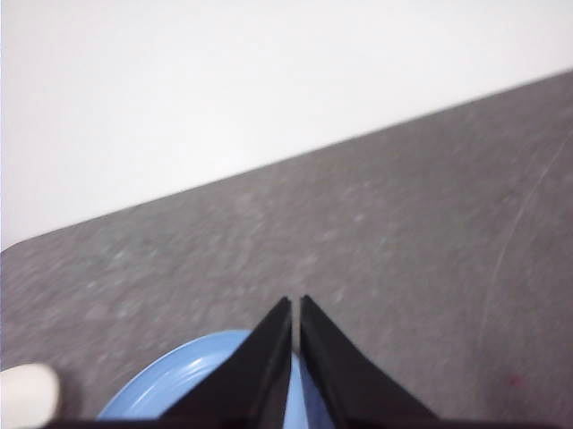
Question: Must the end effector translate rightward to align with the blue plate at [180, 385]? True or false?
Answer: false

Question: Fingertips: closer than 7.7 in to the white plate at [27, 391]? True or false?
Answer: false

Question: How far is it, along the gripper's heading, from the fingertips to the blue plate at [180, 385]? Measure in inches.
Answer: 7.2 in

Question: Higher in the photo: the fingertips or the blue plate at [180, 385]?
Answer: the fingertips

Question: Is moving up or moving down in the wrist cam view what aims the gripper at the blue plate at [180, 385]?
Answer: down

